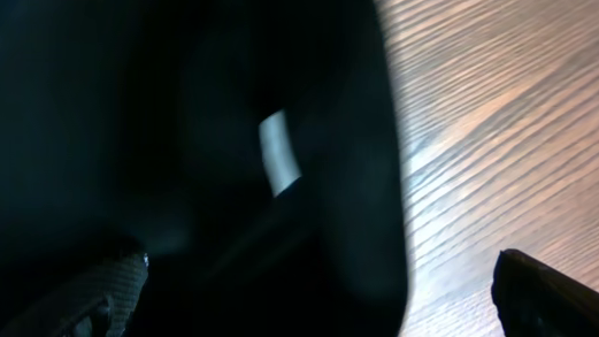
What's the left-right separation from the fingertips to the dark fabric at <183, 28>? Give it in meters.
0.055m left
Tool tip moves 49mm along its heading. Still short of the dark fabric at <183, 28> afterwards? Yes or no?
yes
